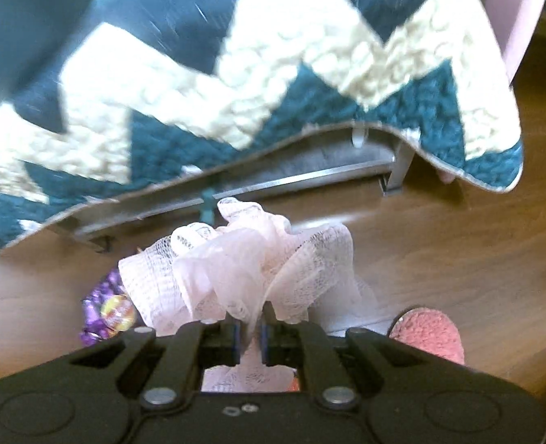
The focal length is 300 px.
So how far away from us is the spot at column 252, row 65 in this picture? (Unit: cm) Just the number. Answer: 21.0
So how far away from us is the spot at column 440, row 380 in this picture? (Unit: cm) Just the number. Answer: 5.6
So how far away from us is the spot at column 357, row 248 in this picture? (Unit: cm) Just the number. Answer: 47.5
So how far away from us is the spot at column 201, row 75 in this picture? (Unit: cm) Just the number. Answer: 20.9
So how far away from us is the spot at column 287, row 171 in this picture? (Unit: cm) Just the number. Answer: 41.8
